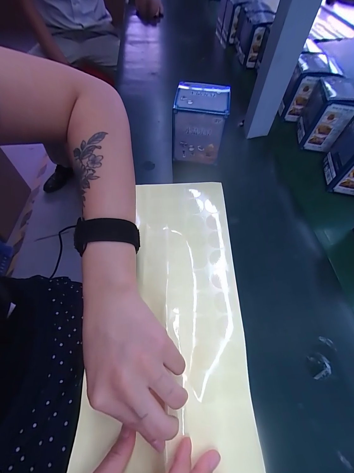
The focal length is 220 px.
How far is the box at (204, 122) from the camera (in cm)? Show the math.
Opposite edges: (201, 83), (201, 163)
True size ≈ 13.3 cm
Size in the image = 163 − 83 = 80 px
Distance from the camera = focal length × true size / size in the image = 220 × 13.3 / 80 = 36.6 cm
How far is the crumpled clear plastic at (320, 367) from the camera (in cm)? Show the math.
Opposite edges: (315, 352), (322, 379)
True size ≈ 2.9 cm
Size in the image = √((322 − 315)² + (379 − 352)²) = 28 px
Distance from the camera = focal length × true size / size in the image = 220 × 2.9 / 28 = 22.8 cm
